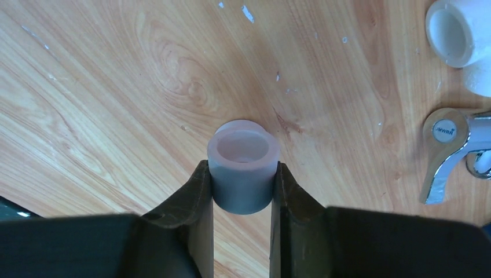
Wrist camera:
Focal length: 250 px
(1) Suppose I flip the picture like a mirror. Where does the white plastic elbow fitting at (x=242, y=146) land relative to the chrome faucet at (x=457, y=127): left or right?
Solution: right
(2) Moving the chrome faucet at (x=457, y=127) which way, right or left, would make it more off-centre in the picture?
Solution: right
